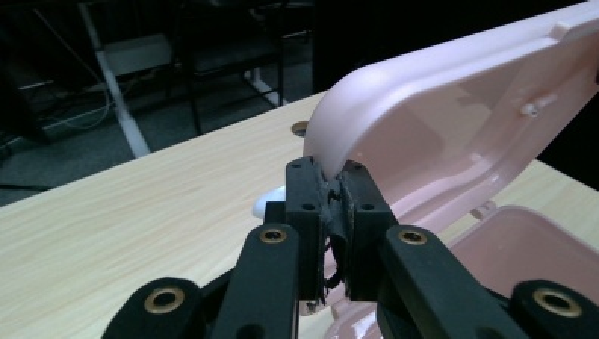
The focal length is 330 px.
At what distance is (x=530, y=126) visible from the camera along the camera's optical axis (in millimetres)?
232

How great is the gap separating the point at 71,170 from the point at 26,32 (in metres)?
0.71

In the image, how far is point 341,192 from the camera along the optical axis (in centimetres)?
9.9

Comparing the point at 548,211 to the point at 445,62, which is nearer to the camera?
the point at 445,62

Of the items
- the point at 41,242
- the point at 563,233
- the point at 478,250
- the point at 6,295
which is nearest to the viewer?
the point at 563,233

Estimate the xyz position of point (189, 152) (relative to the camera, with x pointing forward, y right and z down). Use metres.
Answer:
(0.520, -0.174, -0.028)

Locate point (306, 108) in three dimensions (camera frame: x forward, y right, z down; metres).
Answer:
(0.624, 0.013, -0.116)

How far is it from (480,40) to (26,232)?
0.51m

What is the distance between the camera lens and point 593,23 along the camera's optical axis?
0.499 ft

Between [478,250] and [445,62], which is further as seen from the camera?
[478,250]

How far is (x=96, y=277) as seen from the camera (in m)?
0.35

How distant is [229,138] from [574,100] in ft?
1.47

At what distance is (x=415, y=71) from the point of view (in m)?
0.11

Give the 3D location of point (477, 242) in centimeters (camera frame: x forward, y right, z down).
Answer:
(27.8, 15.1, 6.2)

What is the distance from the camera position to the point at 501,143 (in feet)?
0.79

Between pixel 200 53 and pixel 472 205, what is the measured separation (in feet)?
4.12

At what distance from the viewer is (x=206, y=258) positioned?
0.38 metres

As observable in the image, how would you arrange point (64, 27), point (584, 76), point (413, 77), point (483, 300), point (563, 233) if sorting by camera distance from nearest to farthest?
point (483, 300) → point (413, 77) → point (584, 76) → point (563, 233) → point (64, 27)

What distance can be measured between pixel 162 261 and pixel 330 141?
1.084ft

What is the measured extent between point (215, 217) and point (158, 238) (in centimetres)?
7.2

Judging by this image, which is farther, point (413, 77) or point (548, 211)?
point (548, 211)

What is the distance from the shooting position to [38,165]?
4.713ft

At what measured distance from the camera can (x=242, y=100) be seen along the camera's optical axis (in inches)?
73.46
